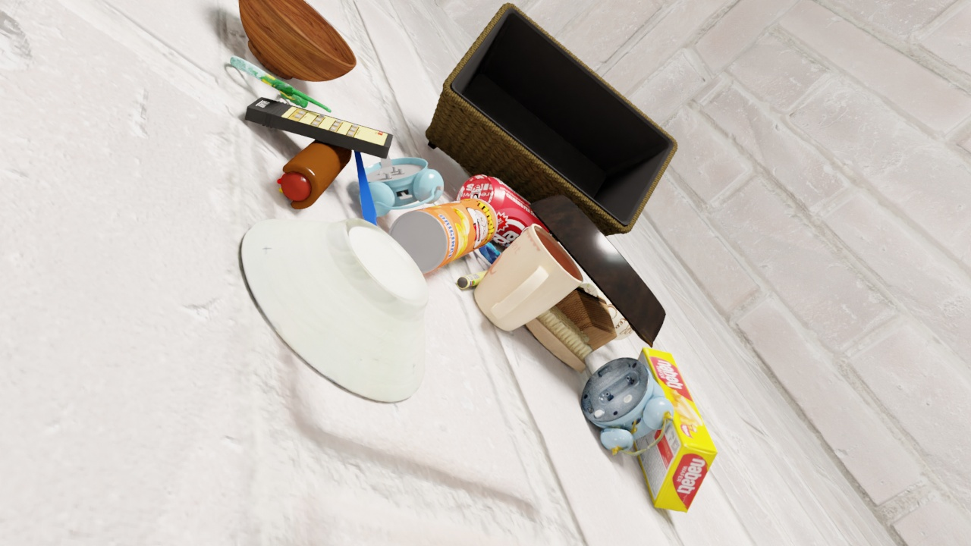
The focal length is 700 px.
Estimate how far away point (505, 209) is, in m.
0.950
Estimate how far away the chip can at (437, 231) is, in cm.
77.0
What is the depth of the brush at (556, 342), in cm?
86.8
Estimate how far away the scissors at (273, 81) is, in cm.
69.2
